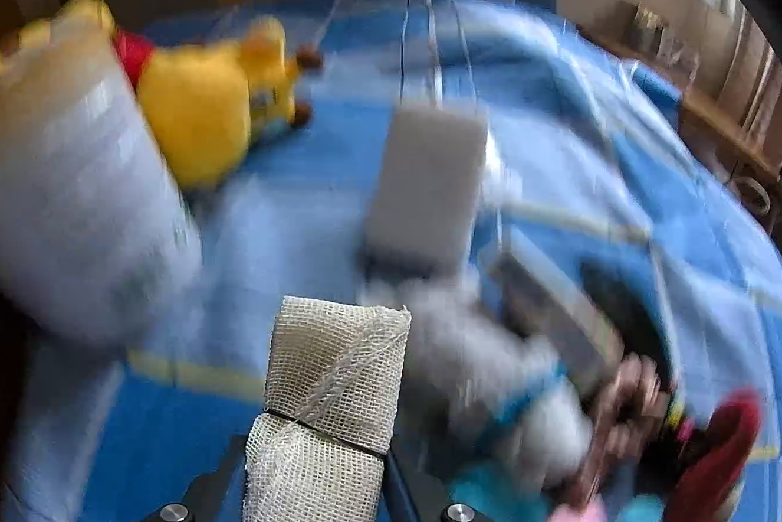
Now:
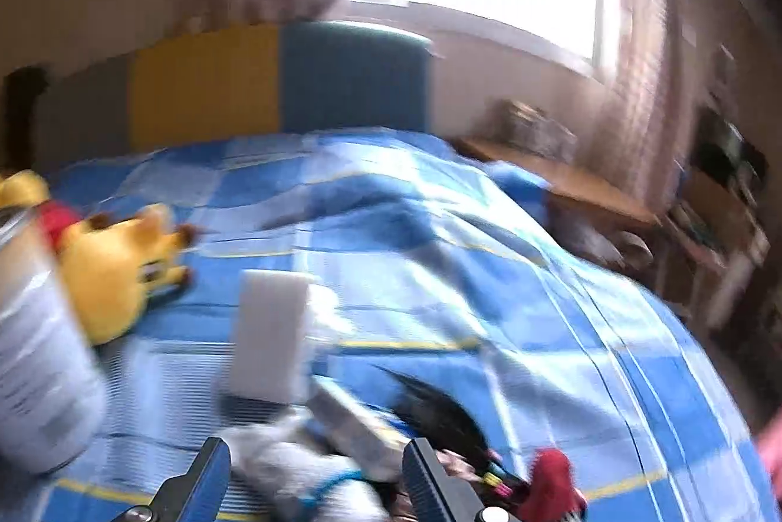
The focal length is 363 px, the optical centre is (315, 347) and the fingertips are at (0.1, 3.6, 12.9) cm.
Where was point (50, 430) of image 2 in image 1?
[121, 289]
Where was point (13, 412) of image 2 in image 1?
[69, 272]
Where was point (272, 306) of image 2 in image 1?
[436, 144]
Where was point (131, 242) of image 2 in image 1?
[236, 63]
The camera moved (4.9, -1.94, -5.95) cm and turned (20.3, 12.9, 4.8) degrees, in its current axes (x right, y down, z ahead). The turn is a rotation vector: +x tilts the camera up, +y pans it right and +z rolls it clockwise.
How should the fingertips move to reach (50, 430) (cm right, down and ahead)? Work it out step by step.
Match in image 1: (121, 289)
Lens distortion: too large to triangulate
Depth ≈ 19.8 cm
Right of the camera ≈ -18.4 cm
Down from the camera ≈ 5.7 cm
Offset = (right, down, depth) - fingertips = (-18.4, 5.7, 19.8) - (0.1, 3.6, 12.9) = (-18.5, 2.1, 6.9) cm
Would closing now pinch that exact spot? no
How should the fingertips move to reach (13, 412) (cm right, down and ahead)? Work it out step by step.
Match in image 1: (69, 272)
Lens distortion: too large to triangulate
Depth ≈ 17.0 cm
Right of the camera ≈ -19.3 cm
Down from the camera ≈ 4.2 cm
Offset = (right, down, depth) - fingertips = (-19.3, 4.2, 17.0) - (0.1, 3.6, 12.9) = (-19.4, 0.6, 4.1) cm
Would closing now pinch that exact spot? no
